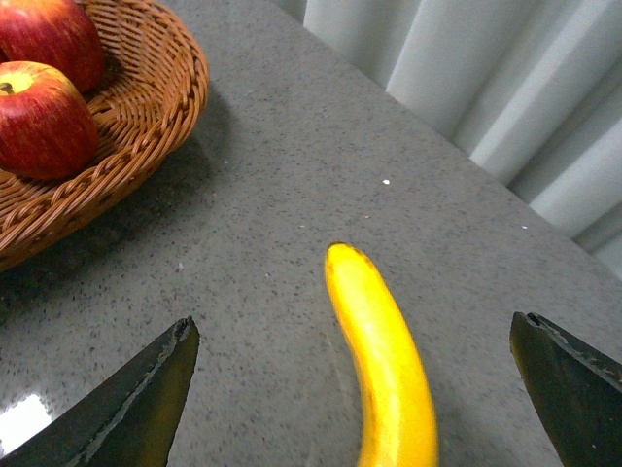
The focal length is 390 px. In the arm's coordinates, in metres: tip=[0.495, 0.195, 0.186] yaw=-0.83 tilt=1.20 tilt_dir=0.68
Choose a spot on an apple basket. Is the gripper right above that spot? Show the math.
Apple basket: pixel (150, 97)
Spot straight below the gripper: (275, 441)
Gap right in the image: about -0.129 m
Gap up in the image: about 0.250 m
Image right, in the arm's axes = (cos(yaw), sin(yaw)) = (cos(-0.83), sin(-0.83)) = (0.675, -0.738)
Image up, in the arm's axes = (-sin(yaw), cos(yaw)) = (0.738, 0.675)
Move = gap right * image right + gap up * image up = -0.129 * (0.675, -0.738) + 0.250 * (0.738, 0.675) = (0.097, 0.264) m
Goal = tip + move = (0.495, 0.195) + (0.097, 0.264) = (0.592, 0.459) m
Distance to move = sqrt(0.097^2 + 0.264^2) = 0.281 m
Lined up (within 0.02 m)? 0.281 >= 0.02, so no
